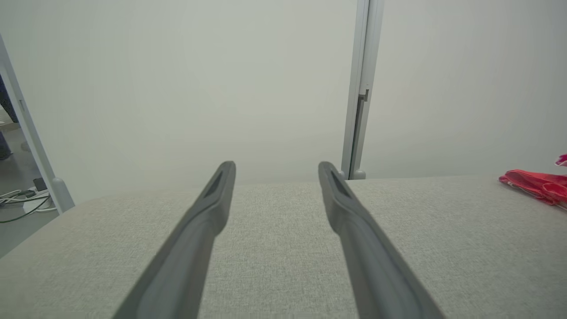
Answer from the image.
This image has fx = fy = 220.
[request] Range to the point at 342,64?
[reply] 23.9 in.
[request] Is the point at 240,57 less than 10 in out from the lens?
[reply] No.
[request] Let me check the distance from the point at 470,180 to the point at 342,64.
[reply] 16.2 in.
